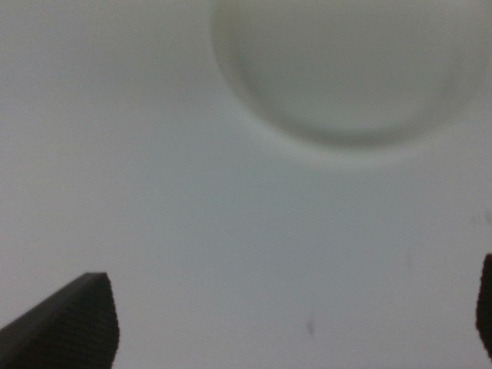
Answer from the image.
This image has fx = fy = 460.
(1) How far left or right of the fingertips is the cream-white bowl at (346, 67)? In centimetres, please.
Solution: Right by 4.3 centimetres
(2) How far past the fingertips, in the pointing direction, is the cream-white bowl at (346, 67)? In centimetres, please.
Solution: 21.0 centimetres
